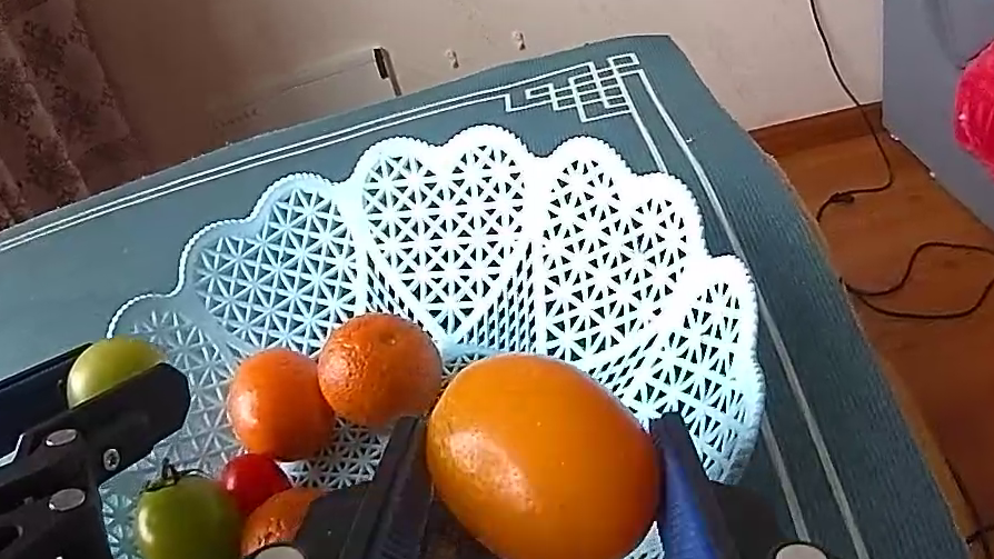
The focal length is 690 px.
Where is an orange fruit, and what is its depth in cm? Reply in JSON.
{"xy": [543, 465], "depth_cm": 10.1}
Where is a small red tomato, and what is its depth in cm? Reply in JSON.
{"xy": [252, 479], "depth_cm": 19.1}
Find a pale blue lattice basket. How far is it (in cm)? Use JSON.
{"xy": [493, 243], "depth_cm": 25.5}
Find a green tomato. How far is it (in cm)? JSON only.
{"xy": [103, 365], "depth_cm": 15.2}
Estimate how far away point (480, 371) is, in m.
0.12
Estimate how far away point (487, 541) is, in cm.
10.5
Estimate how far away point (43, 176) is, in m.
0.95
